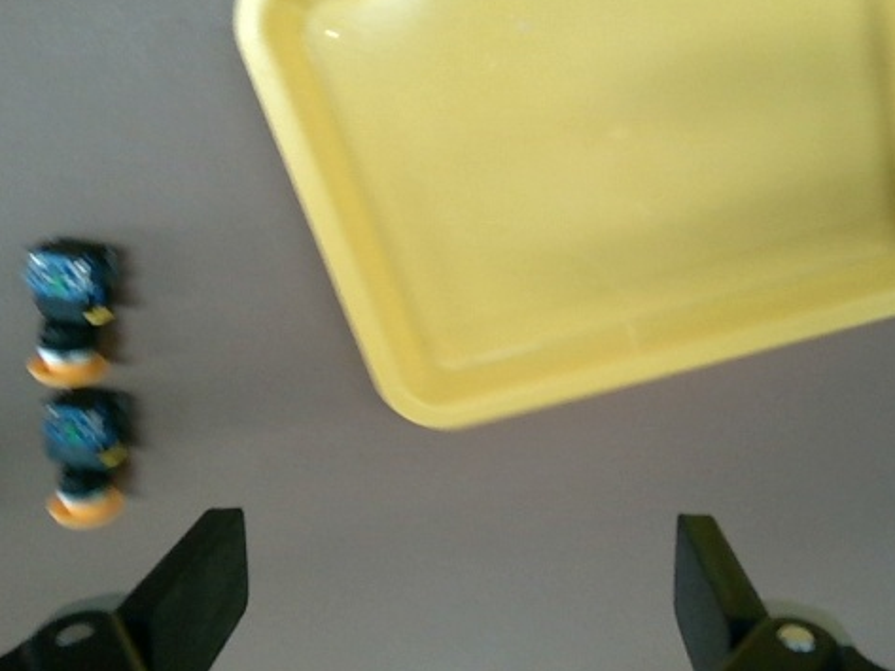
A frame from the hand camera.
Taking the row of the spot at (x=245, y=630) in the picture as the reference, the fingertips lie above it.
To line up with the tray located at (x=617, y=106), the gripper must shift right.
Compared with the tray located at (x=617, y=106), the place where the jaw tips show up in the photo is lower.
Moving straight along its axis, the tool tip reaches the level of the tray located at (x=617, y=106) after 24 cm.
